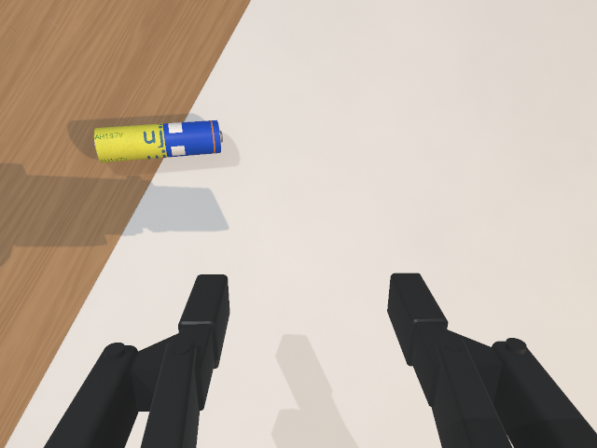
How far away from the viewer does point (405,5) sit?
around 230 mm

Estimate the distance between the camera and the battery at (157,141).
around 179 mm

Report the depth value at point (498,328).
around 218 mm

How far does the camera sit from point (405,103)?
around 223 mm

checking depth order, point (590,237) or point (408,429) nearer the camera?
point (408,429)

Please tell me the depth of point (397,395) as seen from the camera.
around 202 mm

